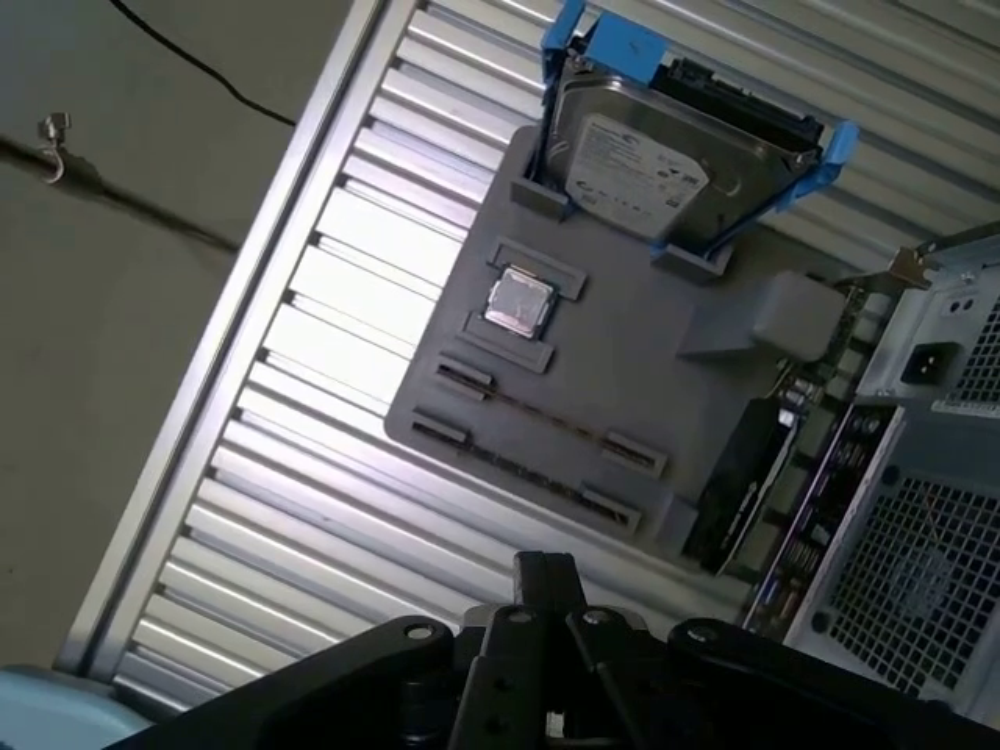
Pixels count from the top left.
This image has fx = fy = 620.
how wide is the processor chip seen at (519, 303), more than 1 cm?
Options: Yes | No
Yes
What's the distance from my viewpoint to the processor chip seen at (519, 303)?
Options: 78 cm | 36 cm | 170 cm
36 cm
